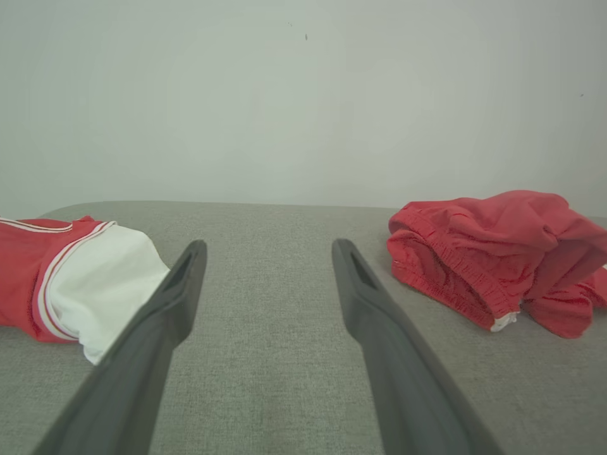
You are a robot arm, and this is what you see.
What's the depth to point (133, 232) (inches)?
Answer:
10.4 inches
What's the depth to point (557, 157) (inches)?
Answer:
28.0 inches
What's the depth to point (175, 437) (inches)?
Answer:
6.6 inches
